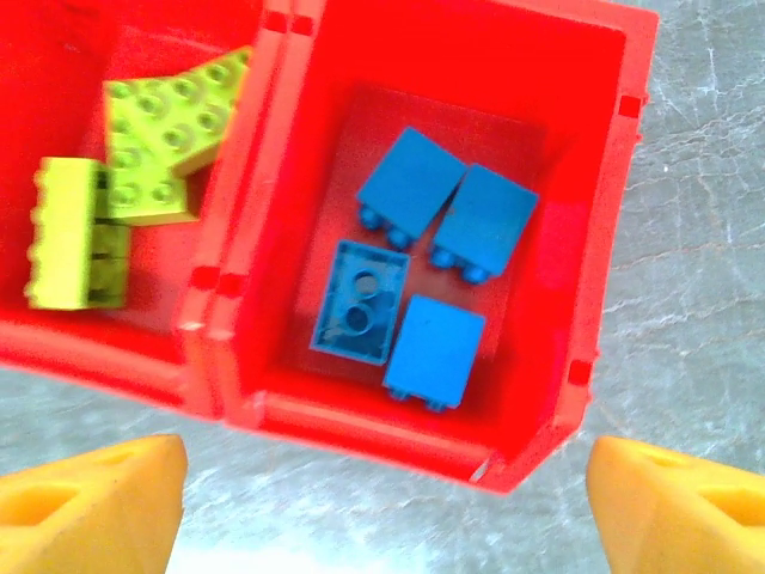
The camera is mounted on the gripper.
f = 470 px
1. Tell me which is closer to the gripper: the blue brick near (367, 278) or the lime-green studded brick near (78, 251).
closer: the blue brick
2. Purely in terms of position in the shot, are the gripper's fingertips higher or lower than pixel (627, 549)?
In the shot, the gripper's fingertips appear higher than pixel (627, 549).
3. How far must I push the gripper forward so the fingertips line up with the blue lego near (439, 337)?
About 9.2 cm.
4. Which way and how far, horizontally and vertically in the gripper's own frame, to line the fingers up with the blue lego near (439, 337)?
Go 2.1 cm right and 3.0 cm down.
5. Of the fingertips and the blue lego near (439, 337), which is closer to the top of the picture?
The blue lego near (439, 337) is closer to the top edge than the fingertips.
